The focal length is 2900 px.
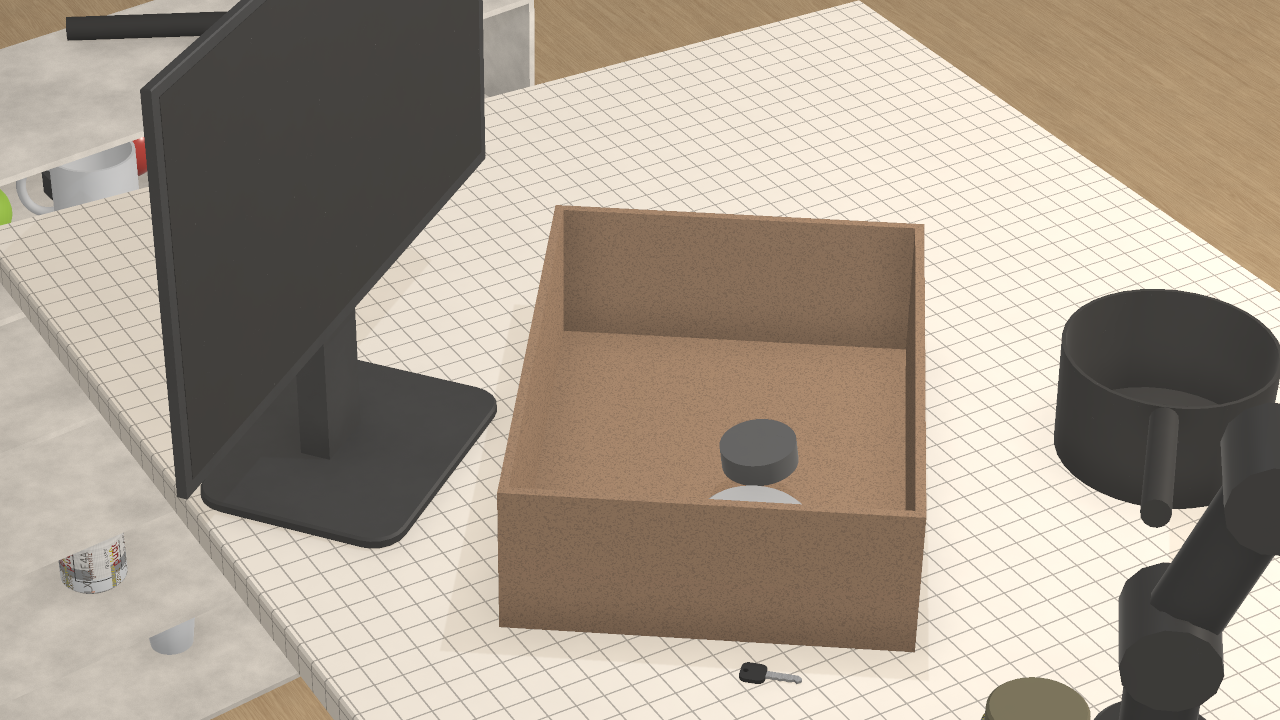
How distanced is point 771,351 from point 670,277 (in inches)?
4.12

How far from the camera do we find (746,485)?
2184 mm

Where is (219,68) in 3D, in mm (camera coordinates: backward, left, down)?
(-1905, 277, -192)

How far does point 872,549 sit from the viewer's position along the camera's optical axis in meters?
2.030

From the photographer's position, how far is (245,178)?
197.7 centimetres

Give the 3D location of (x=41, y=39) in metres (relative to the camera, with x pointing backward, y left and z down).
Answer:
(-3.003, 0.621, -0.332)

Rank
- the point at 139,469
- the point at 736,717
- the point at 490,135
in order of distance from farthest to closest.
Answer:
the point at 139,469, the point at 490,135, the point at 736,717

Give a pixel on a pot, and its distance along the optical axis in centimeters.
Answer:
(1158, 368), 234.9 centimeters

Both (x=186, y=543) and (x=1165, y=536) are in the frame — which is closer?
(x=1165, y=536)

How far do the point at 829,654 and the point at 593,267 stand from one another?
1.496 feet

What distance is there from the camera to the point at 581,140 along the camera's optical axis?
2.697 meters

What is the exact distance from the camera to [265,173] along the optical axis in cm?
200.5

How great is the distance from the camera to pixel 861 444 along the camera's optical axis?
2.288 metres

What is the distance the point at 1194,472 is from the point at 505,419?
54.2cm

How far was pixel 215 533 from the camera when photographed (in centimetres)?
218.3

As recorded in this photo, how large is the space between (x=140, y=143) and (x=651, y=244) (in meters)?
0.862

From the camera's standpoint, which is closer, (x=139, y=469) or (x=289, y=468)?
(x=289, y=468)

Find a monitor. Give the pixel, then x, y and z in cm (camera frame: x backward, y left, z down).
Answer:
[295,240], at (-207.6, 24.7, -8.6)

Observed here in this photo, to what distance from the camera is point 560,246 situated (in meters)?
2.344
